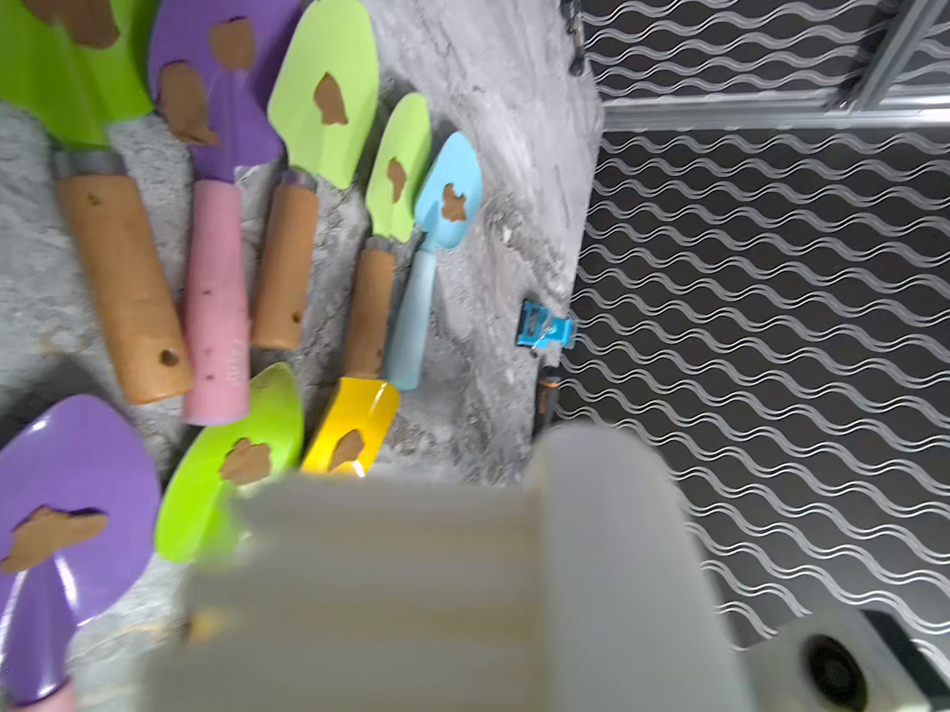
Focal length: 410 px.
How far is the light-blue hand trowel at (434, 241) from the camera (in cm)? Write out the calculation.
Physical size ~ 19.8 cm
Edge pixels: (387, 380), (469, 141)
Apparent size = sqrt((469 - 387)**2 + (380 - 141)**2) = 253 px
Distance from the camera = focal length * physical size / apparent size = 410 * 19.8 / 253 = 32.1 cm
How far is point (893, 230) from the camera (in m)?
0.612
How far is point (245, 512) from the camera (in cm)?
7.9
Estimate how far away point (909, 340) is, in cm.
58.4
